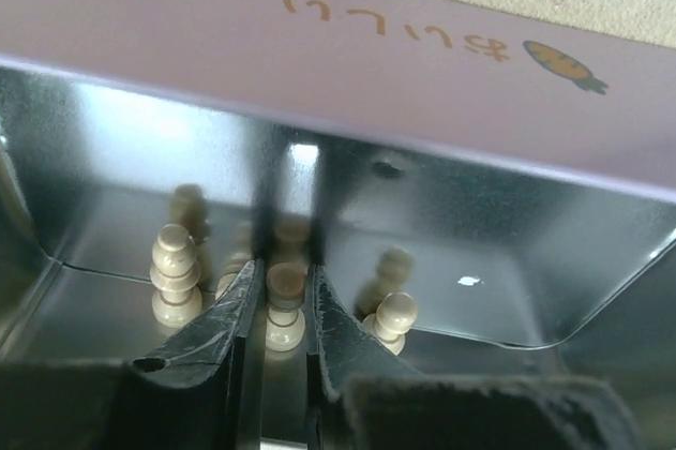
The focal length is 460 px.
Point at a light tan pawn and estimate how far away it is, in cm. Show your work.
Location: (387, 324)
Edge pixels: (379, 305), (408, 330)
Size in pixels = √((408 − 379)² + (330 − 305)²) = 38 px
True size ≈ 1.2 cm
Distance = focal length × true size / size in pixels = 460 × 1.2 / 38 = 14.5 cm
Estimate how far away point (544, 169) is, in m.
0.06
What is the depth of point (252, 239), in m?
0.14
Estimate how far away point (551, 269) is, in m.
0.14
